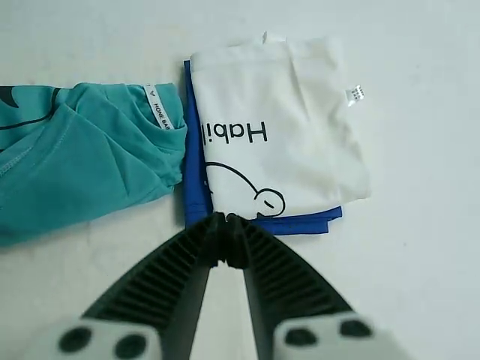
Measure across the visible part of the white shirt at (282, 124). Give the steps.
True size ≈ 13.1 cm
Edge pixels: (203, 140), (346, 112)
Size in the image = √((346 − 203)² + (140 − 112)²) = 146 px
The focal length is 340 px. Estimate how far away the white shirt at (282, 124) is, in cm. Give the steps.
Distance from the camera = focal length × true size / size in the image = 340 × 13.1 / 146 = 30.5 cm
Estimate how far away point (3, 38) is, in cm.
31.2
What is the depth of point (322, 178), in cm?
29.8
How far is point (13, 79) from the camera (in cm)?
30.5
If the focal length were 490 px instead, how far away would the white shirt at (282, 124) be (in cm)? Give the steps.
Distance from the camera = focal length × true size / size in the image = 490 × 13.1 / 146 = 44.0 cm
